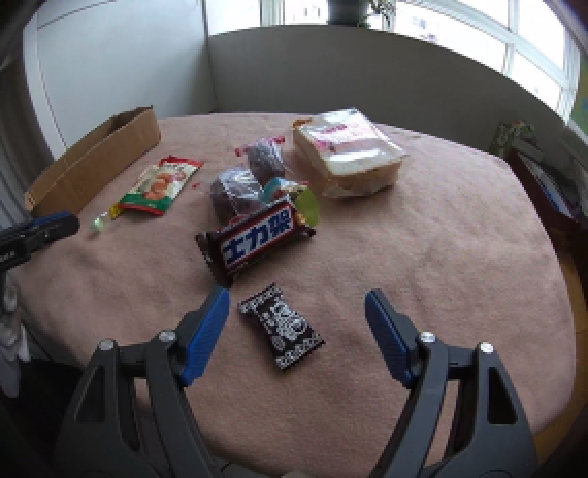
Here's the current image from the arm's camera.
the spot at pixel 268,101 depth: 73.5 cm
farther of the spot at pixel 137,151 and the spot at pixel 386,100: the spot at pixel 386,100
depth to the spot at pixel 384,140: 19.6 cm
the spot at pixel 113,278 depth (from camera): 14.5 cm
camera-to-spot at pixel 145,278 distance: 14.7 cm
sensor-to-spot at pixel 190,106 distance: 64.7 cm
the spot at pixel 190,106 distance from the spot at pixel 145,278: 73.7 cm
